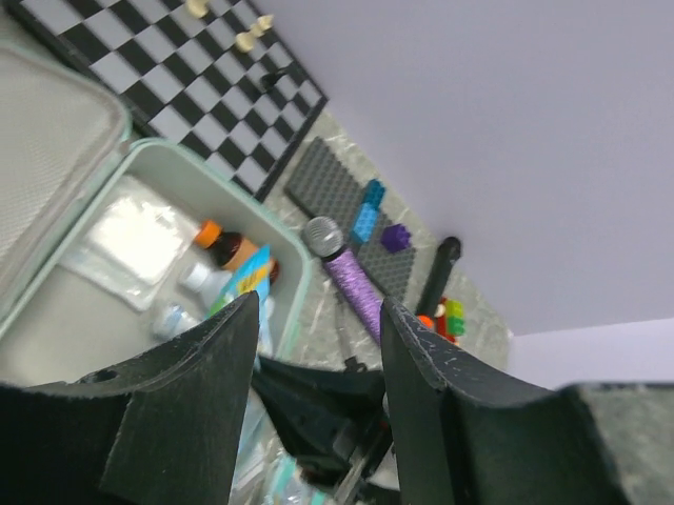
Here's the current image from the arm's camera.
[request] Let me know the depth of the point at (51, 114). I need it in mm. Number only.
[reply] 323
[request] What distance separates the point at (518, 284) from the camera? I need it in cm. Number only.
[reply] 93.2
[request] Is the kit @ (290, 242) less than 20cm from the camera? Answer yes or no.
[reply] No.
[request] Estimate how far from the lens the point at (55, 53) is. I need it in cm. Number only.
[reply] 39.6
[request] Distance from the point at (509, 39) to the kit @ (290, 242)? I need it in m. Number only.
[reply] 0.410
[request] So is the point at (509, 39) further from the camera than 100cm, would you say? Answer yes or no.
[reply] No.
